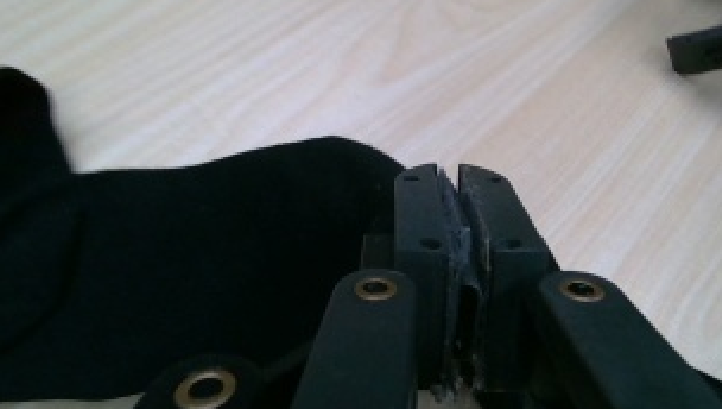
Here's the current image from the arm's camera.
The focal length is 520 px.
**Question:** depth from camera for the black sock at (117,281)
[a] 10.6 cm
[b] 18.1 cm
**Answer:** [b] 18.1 cm

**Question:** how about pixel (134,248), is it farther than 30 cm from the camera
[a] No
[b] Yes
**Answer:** [a] No

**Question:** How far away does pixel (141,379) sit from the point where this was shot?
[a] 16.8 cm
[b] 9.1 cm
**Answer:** [a] 16.8 cm

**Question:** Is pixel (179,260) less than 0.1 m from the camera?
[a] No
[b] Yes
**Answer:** [a] No

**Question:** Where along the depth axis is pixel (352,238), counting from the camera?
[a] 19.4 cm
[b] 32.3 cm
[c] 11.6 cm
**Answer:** [a] 19.4 cm

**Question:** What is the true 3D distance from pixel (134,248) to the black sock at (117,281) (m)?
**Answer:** 0.013 m.

